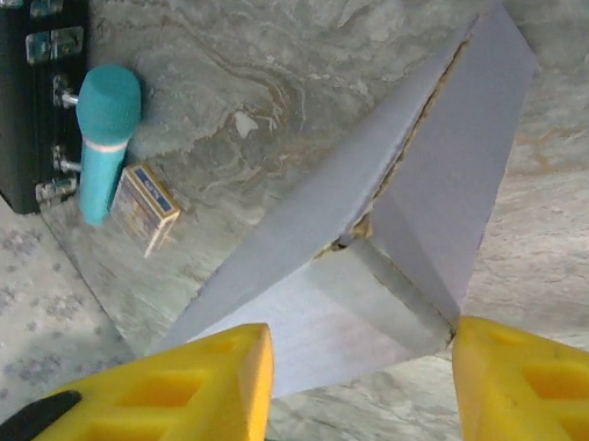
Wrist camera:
Prompt: What lateral offset separates the box at (144, 210) from the gripper's fingertips?
Response: The lateral offset of the box at (144, 210) from the gripper fingertips is 19.2 cm to the left.

Prompt: What planar move lines the claw up with the black case at (36, 30), no forward motion?
Response: Lining the jaws up with the black case at (36, 30) requires a translation of 23.5 cm to the left and 2.5 cm up.

Prompt: How far ahead along the tool axis is the box at (144, 210) from the TCP?
Response: The remaining forward travel before the fingers are even with the box at (144, 210) is 28.5 cm.

Prompt: What is the distance between the camera and the black case at (36, 30)?
Response: The black case at (36, 30) sits 32.9 cm from the camera.

